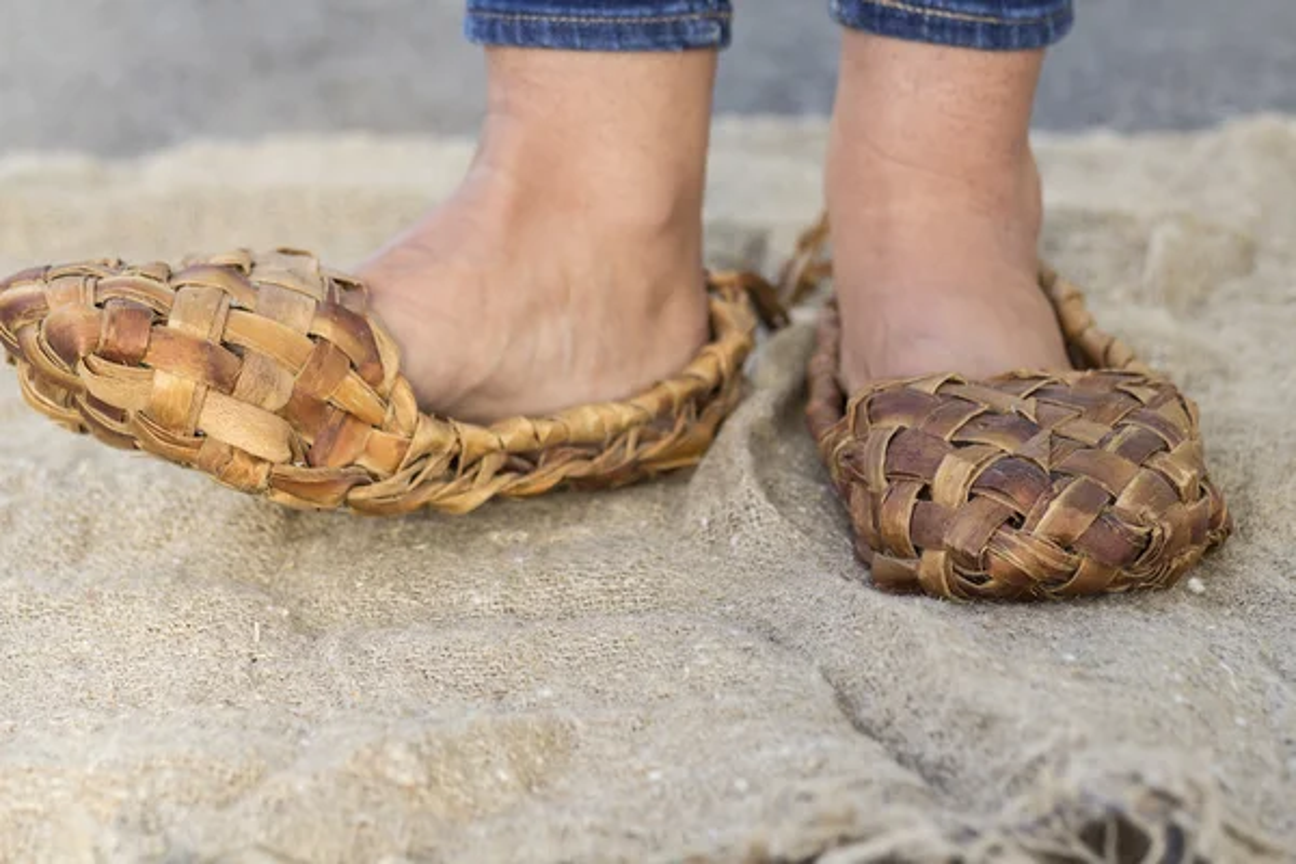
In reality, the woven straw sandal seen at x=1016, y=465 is 9.8 centimeters wide.
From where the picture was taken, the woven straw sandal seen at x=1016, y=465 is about 65.0 centimeters away.
